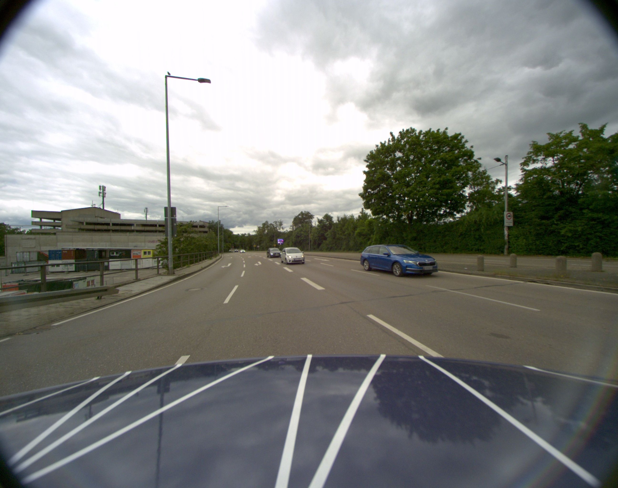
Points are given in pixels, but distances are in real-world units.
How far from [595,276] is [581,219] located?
10.8m

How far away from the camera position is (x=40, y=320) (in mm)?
5289

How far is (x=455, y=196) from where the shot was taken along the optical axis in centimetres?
2195

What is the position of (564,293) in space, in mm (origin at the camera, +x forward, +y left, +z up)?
(6291, -7371, -1365)

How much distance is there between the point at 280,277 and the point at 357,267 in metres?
5.92

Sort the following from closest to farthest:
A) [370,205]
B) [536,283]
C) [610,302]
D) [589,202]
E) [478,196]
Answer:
[610,302] → [536,283] → [589,202] → [478,196] → [370,205]

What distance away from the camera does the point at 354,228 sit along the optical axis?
137 feet

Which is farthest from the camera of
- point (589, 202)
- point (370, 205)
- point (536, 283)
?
point (370, 205)

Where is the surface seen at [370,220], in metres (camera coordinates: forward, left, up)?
(37.82, -10.46, 4.46)

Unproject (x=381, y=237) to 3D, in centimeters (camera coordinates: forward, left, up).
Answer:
(3393, -1110, 132)

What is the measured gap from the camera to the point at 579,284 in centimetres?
671

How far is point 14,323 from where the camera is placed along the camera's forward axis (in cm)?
502

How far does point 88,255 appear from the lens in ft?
205

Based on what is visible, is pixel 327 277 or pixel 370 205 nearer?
pixel 327 277

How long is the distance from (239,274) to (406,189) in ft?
63.6

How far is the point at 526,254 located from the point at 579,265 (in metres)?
5.49

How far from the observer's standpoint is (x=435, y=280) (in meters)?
9.25

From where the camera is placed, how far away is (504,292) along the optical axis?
266 inches

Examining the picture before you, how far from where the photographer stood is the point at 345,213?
45.8m

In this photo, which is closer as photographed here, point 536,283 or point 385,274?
point 536,283

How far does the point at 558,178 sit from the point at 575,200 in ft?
6.72

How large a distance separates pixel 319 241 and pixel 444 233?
34905 mm

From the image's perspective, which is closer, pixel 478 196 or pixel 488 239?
pixel 488 239
